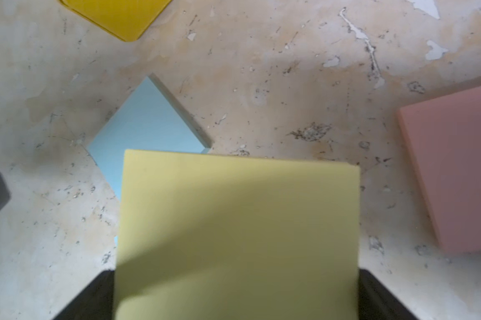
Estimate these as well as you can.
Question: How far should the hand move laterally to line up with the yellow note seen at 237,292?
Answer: 0.003 m right, more or less.

